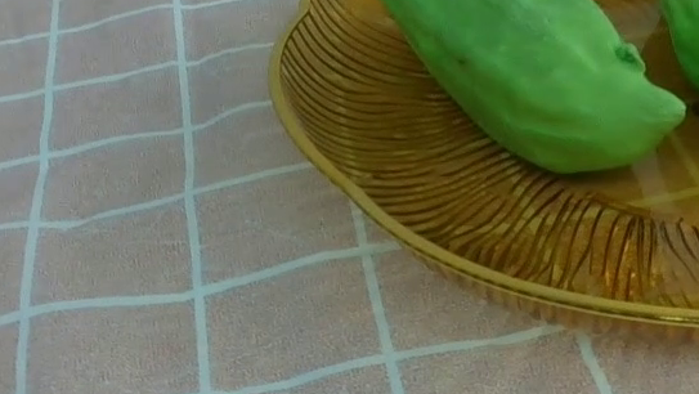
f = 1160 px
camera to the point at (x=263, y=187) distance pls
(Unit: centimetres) ~34.0 centimetres
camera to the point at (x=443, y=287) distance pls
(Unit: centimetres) ~29.6 centimetres
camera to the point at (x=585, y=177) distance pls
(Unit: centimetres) ~32.0 centimetres
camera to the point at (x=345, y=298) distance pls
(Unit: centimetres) ~30.0 centimetres
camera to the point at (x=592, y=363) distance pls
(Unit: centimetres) ~27.1 centimetres
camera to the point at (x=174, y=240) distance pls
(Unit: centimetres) ~32.9 centimetres
